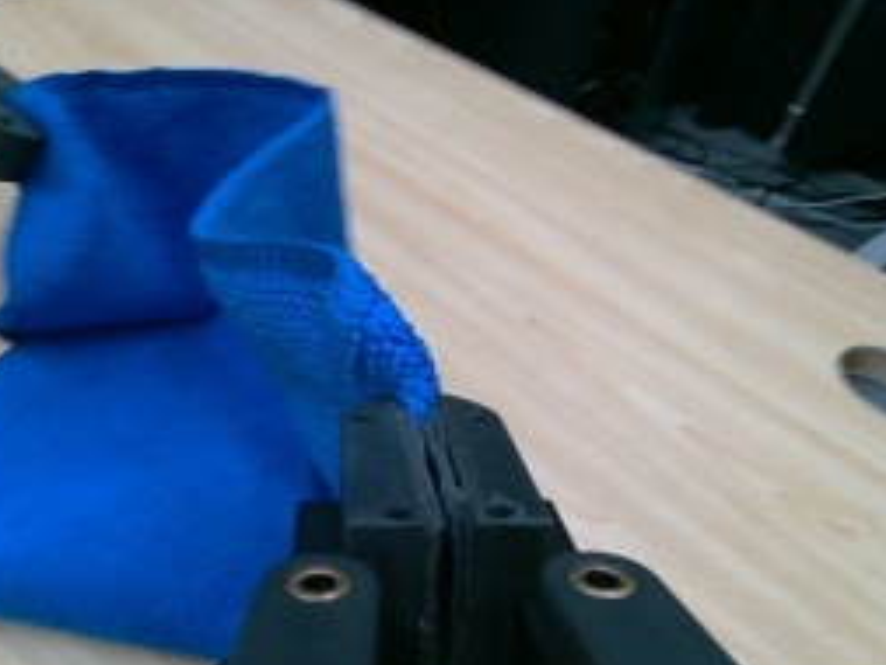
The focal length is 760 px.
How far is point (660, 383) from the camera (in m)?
0.300
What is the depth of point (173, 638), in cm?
19.6
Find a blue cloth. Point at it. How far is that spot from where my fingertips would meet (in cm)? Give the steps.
Where the fingertips would meet: at (412, 446), depth ≈ 11.2 cm
Blue cloth: at (127, 453), depth ≈ 23.0 cm
Ahead = object depth - fingertip depth = 23.0 - 11.2 = 11.8 cm
Right of the fingertips ≈ -7.7 cm
Down from the fingertips ≈ 0.9 cm
Straight-line distance = sqrt(ahead^2 + right^2 + down^2) = sqrt(11.8^2 + (-7.7)^2 + 0.9^2) = 14.1 cm
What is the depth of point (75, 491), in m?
0.217
